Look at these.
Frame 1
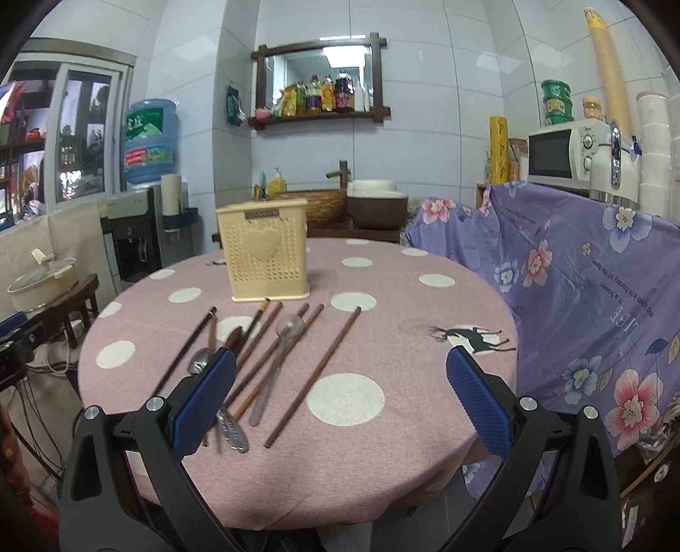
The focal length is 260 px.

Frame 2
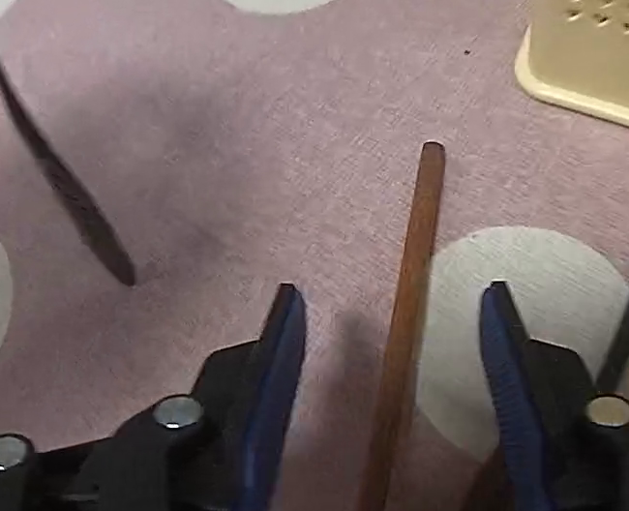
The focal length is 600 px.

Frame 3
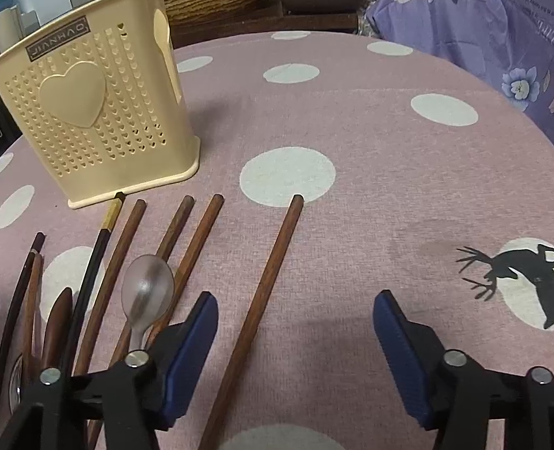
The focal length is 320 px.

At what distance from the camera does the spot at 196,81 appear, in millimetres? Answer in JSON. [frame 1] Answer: {"value_mm": 854}
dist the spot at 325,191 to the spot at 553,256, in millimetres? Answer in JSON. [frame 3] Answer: {"value_mm": 169}
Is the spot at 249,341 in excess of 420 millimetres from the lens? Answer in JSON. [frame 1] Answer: {"value": false}
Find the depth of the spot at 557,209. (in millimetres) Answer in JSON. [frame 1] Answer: {"value_mm": 594}
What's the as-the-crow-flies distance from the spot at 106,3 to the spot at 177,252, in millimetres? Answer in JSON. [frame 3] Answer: {"value_mm": 168}
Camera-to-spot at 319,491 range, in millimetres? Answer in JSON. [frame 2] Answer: {"value_mm": 144}
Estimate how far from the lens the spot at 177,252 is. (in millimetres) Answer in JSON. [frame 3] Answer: {"value_mm": 200}
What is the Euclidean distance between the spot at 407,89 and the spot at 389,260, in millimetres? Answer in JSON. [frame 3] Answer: {"value_mm": 232}
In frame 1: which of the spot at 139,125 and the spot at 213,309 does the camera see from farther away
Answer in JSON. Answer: {"value": "spot at 139,125"}
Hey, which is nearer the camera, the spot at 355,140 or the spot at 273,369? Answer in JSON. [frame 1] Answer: {"value": "spot at 273,369"}
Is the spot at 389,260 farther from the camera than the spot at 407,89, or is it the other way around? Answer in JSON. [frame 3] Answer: {"value": "spot at 407,89"}
